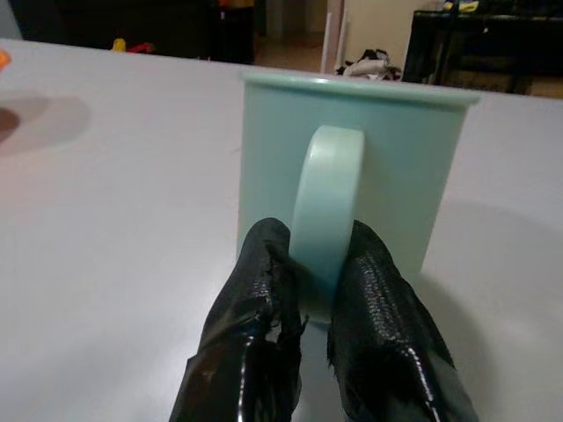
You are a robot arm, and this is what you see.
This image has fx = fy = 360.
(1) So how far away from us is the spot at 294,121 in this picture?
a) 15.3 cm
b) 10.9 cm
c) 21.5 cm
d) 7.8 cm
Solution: b
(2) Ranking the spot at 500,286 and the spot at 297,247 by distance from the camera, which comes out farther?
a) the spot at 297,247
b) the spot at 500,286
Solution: b
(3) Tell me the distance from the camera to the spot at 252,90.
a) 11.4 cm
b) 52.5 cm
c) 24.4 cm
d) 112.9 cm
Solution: a
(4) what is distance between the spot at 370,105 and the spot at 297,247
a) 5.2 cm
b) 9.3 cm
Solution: a
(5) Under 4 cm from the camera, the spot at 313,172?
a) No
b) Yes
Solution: a
